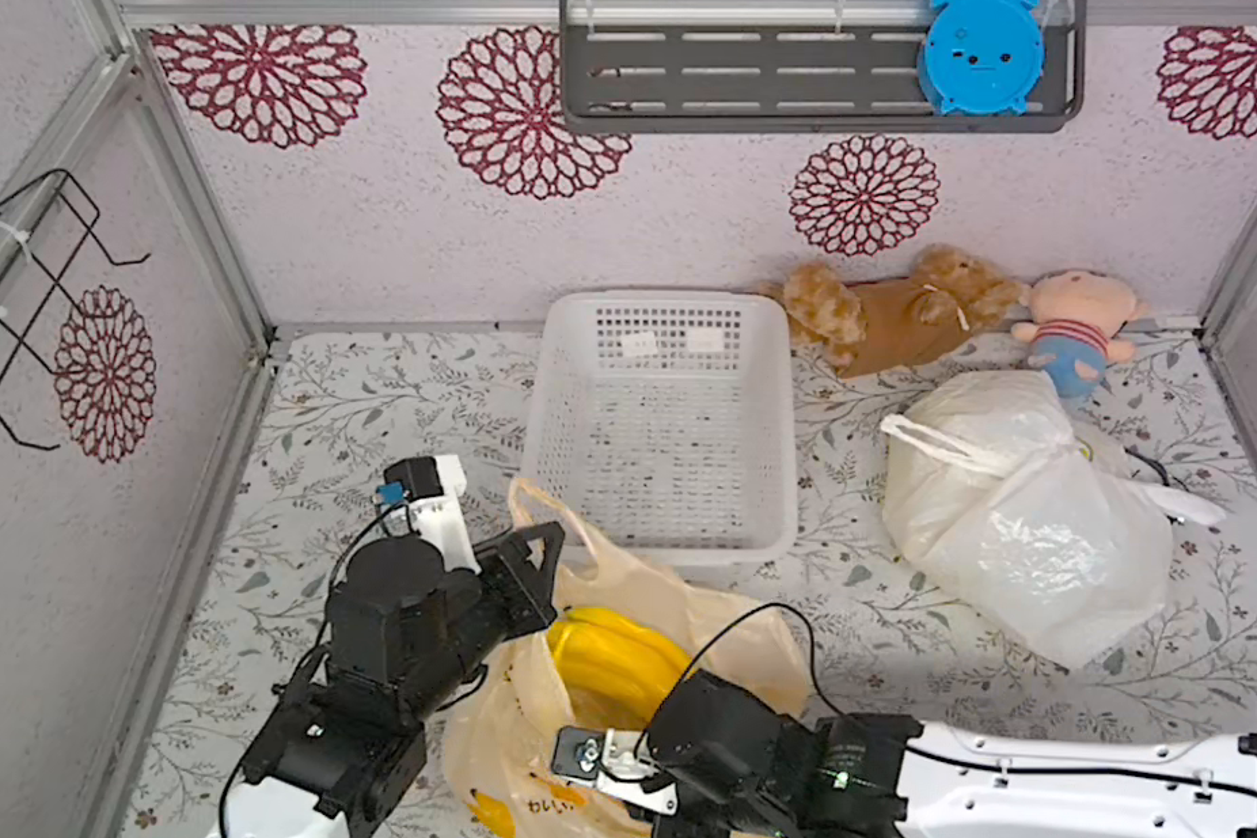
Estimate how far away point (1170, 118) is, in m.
1.070
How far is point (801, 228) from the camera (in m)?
1.181
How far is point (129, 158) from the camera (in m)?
1.044
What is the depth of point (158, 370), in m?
1.064
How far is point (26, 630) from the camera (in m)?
0.849
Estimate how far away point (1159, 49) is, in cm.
100.8
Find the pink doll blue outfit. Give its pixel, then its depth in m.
(1078, 321), 1.156 m
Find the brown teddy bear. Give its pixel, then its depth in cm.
(858, 328), 110.6 cm
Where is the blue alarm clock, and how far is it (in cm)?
(983, 35), 91.9 cm
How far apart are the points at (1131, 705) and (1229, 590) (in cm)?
17.4
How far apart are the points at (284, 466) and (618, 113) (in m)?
0.526
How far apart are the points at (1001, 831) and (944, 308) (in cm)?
66.0
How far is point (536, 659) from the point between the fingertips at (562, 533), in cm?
9.7
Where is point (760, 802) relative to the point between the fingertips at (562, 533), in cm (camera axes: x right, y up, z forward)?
14.1, -13.4, -20.4
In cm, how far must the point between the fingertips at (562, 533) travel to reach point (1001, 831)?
39.1
